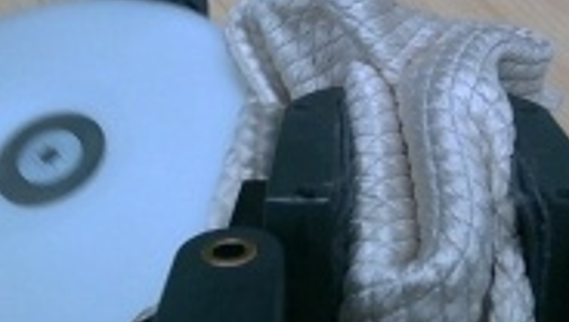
Tell me the distance from the camera to the lamp @ x=17, y=181. I need it in metres.

The lamp @ x=17, y=181 sits 0.120m from the camera.

Tell me the distance from the camera to the cloth @ x=403, y=196. I need it in metres.

The cloth @ x=403, y=196 sits 0.087m from the camera.

Tell me the distance from the camera to pixel x=545, y=317. I need it in metres.

Pixel x=545, y=317 sits 0.077m from the camera.

Tell me the distance from the camera to pixel x=44, y=289. I need it in metres.

Pixel x=44, y=289 sits 0.106m from the camera.

Tell me the distance from the camera to pixel x=122, y=243. I need it in metres.

Pixel x=122, y=243 sits 0.109m from the camera.

Tell me the distance from the camera to pixel x=316, y=44. I need it in metres.

Pixel x=316, y=44 sits 0.110m from the camera.

Could you estimate how far pixel x=366, y=122 is from the camera in metres?

The camera is separated from pixel x=366, y=122 by 0.097m.

Quick check: how far is pixel x=545, y=317 from pixel x=44, y=289 in metres?

The estimated distance from pixel x=44, y=289 to pixel x=545, y=317 is 0.072m.

